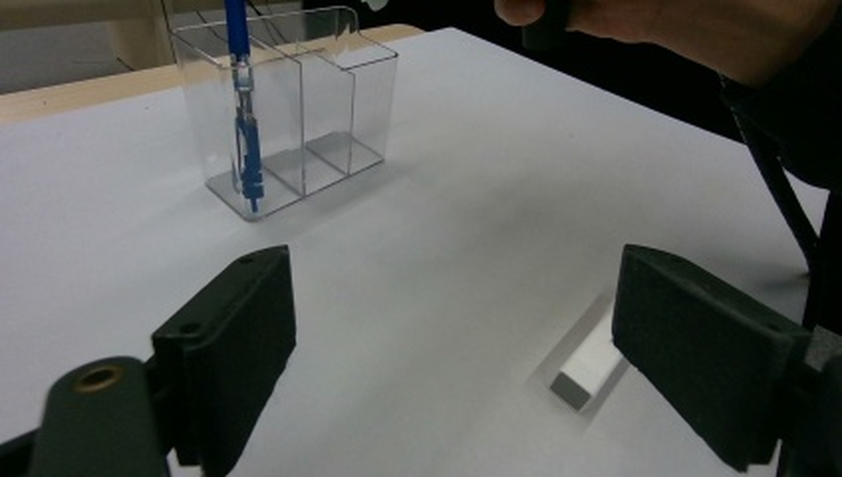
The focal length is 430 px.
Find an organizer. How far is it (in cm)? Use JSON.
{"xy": [322, 70], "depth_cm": 24.9}
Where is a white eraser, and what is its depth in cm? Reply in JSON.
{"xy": [586, 370], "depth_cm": 20.6}
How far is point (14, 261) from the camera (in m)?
0.226
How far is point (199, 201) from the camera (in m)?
0.282
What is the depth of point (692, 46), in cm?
23.3
